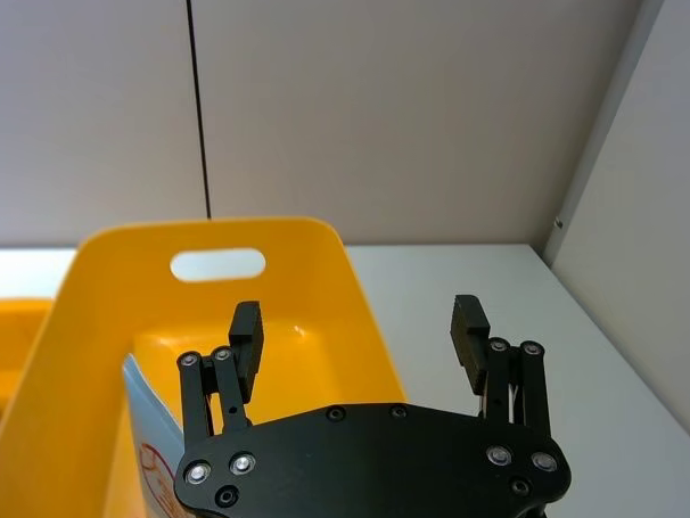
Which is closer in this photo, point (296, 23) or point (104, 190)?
point (296, 23)

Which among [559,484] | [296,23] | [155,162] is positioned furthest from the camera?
[155,162]

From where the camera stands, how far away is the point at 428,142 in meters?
0.447

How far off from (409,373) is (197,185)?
0.908 ft

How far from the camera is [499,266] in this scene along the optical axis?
0.526 metres

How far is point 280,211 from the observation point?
482 millimetres

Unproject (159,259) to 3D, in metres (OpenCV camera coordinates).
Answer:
(-0.146, 0.000, 0.352)

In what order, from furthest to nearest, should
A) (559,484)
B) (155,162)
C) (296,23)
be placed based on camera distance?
(155,162) > (296,23) > (559,484)

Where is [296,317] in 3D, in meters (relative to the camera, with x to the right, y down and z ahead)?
(-0.045, 0.055, 0.420)

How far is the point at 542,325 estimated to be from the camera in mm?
454

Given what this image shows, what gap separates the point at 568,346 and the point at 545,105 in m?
0.235

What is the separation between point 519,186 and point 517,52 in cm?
14.6

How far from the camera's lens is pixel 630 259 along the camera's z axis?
420 mm

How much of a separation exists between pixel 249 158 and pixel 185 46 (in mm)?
112

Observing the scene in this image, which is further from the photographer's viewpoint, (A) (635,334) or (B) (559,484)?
(A) (635,334)

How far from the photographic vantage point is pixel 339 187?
0.470 meters

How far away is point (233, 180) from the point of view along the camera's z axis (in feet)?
1.478

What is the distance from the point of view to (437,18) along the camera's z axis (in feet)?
1.225

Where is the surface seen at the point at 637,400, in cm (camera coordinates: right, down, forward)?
(24.8, 12.0, 37.6)

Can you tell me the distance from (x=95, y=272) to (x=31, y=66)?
19.0cm

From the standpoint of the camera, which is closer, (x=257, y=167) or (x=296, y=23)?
(x=296, y=23)

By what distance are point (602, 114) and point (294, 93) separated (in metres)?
0.305

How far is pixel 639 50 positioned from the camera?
0.402 metres
